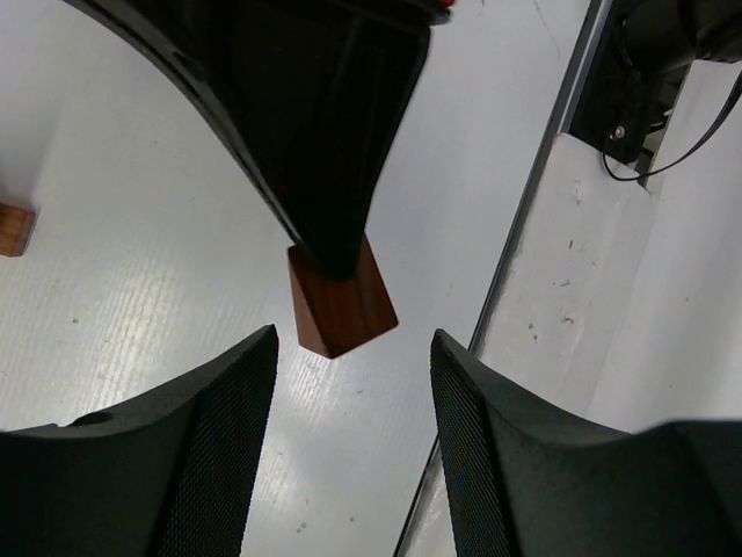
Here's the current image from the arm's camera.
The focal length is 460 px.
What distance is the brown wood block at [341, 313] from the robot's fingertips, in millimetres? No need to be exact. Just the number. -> 13
